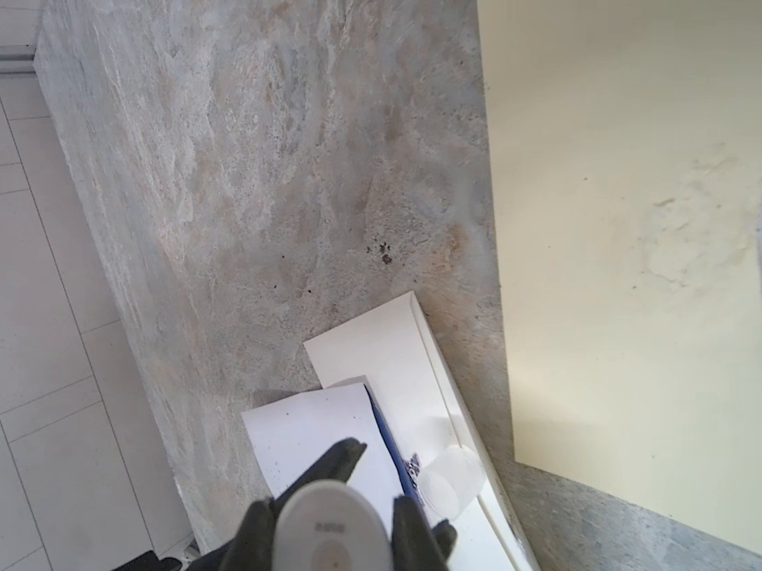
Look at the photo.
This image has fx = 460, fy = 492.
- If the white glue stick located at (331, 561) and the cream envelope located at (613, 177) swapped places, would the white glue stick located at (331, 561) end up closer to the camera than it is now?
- no
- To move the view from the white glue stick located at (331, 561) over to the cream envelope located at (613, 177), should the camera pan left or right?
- right
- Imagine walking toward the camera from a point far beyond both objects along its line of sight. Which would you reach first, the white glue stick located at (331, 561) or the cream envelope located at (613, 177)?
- the cream envelope
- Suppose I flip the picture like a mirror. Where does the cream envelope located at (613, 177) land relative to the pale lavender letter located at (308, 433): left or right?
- left
